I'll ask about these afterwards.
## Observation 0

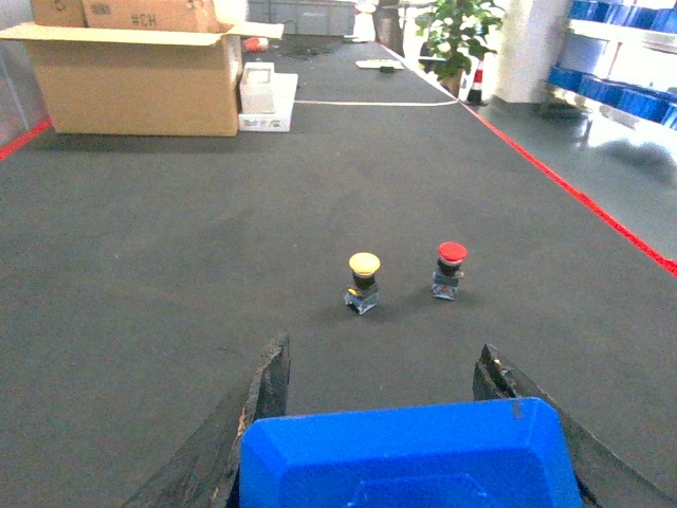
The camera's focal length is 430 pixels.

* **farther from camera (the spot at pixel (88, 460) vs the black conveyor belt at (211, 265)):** black conveyor belt at (211, 265)
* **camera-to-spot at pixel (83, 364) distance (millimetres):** 495
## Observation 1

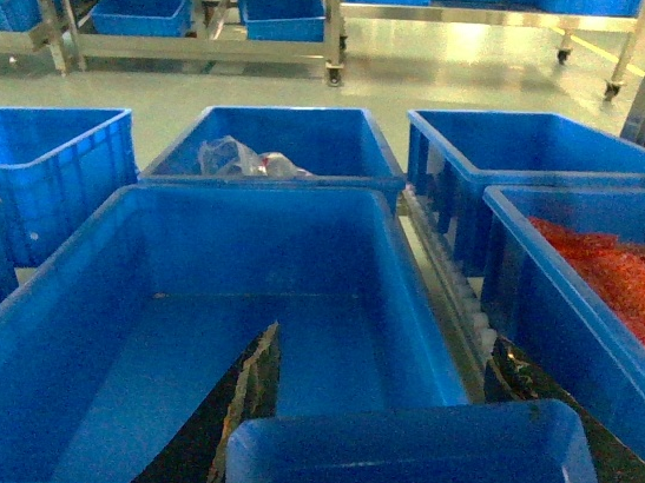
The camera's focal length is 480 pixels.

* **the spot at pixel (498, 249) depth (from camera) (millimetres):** 584
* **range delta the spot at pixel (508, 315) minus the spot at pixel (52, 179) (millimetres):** -168
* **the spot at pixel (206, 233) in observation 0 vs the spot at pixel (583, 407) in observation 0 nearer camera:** spot at pixel (583, 407) in observation 0
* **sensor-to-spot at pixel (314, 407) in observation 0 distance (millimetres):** 462
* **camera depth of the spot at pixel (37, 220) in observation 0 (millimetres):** 755
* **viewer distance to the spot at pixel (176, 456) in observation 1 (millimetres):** 64
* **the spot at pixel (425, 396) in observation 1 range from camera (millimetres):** 319
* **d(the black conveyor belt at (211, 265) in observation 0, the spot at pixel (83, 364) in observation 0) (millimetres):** 229
